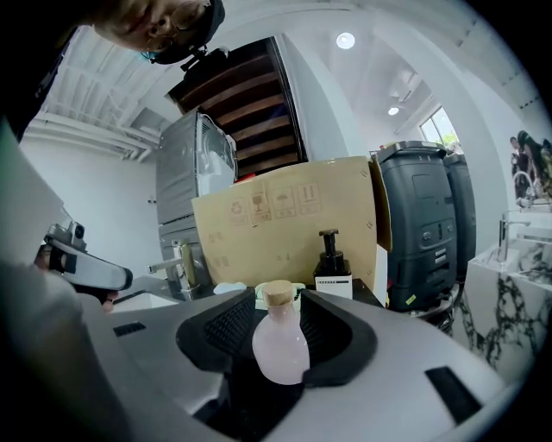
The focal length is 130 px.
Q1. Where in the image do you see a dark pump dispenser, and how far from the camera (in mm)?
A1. (332, 268), 220 mm

